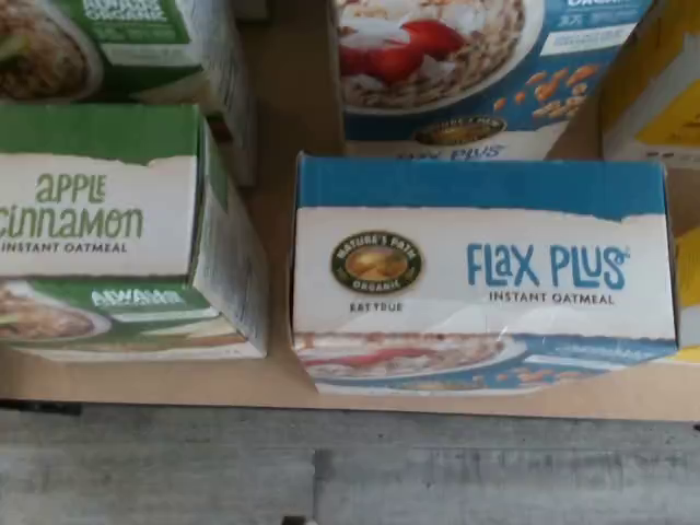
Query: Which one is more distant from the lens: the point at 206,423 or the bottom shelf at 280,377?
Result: The point at 206,423 lies farther out.
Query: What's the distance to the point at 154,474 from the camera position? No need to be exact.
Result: Its depth is about 474 mm.
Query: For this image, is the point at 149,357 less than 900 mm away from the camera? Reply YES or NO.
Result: YES
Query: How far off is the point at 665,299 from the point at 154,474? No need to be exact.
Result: Estimated: 382 mm.
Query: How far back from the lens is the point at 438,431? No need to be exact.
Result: The point at 438,431 sits about 479 mm away.
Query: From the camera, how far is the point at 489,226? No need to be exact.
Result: That's 215 mm.
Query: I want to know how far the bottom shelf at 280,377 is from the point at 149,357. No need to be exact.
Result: I get 81 mm.
